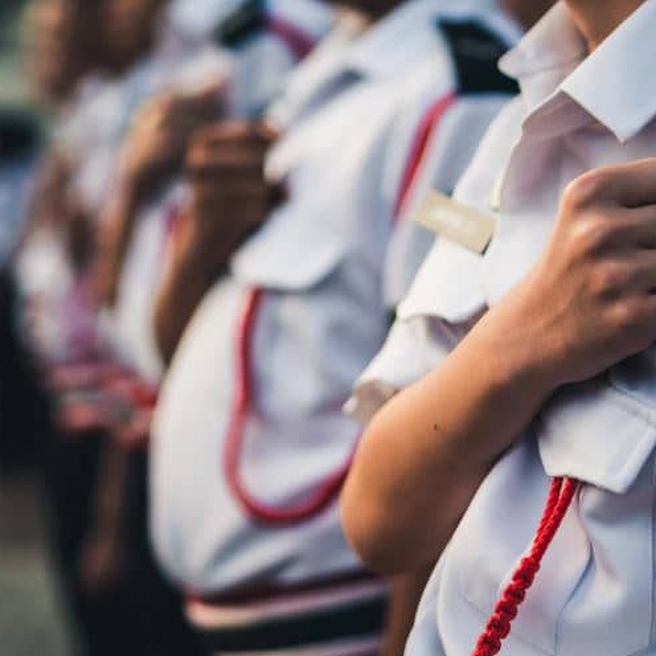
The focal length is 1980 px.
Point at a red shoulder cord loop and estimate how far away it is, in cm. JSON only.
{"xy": [237, 437], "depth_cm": 156.5}
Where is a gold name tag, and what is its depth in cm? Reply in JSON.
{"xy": [456, 222], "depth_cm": 120.8}
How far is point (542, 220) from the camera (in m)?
1.112
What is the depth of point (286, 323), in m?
1.578
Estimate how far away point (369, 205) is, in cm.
152.0
